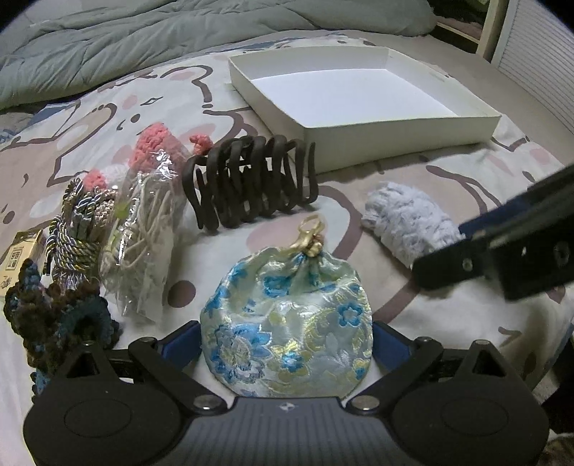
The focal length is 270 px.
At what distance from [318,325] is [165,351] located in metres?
0.069

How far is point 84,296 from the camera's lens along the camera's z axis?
11.6 cm

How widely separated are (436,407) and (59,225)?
0.227 metres

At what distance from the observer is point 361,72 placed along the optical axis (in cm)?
37.7

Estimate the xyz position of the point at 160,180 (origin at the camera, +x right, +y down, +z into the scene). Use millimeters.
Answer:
(-72, -47, 138)

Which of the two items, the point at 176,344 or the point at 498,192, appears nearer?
the point at 176,344

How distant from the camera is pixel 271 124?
0.242m

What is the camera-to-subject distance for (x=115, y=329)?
0.148m

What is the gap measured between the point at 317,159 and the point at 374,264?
0.099 m

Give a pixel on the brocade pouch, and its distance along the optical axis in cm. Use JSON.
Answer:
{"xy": [287, 322], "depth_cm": 12.1}

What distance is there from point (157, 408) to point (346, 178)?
0.219m

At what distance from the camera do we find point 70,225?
0.455 feet

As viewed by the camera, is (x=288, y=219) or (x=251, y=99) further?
(x=251, y=99)

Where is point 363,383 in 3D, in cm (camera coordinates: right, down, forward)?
(4.2, 6.6, 12.9)

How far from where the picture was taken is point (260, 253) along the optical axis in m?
0.142

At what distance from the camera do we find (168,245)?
14.3 centimetres

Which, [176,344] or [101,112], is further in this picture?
[101,112]

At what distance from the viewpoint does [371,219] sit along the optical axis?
0.178 metres
